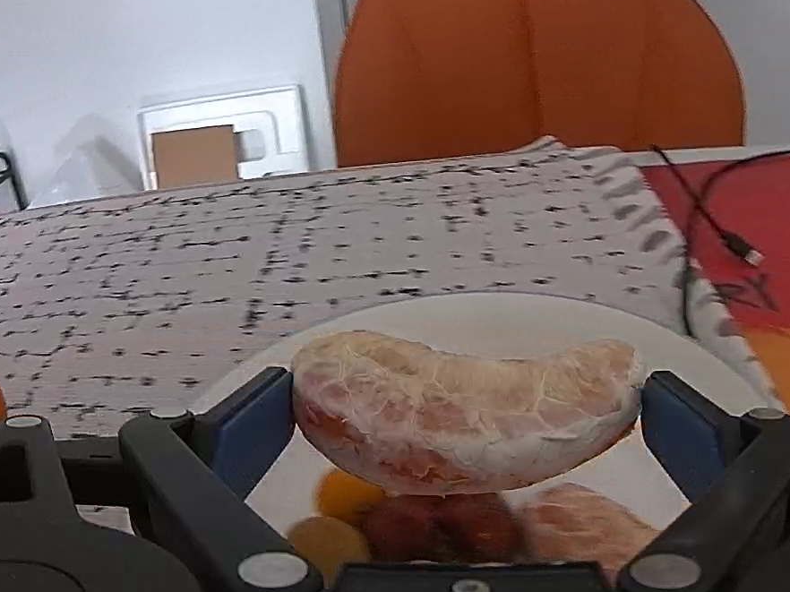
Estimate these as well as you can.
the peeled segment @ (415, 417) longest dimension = 6.6 centimetres
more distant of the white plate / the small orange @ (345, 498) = The white plate
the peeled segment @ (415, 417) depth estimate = 11.7 centimetres
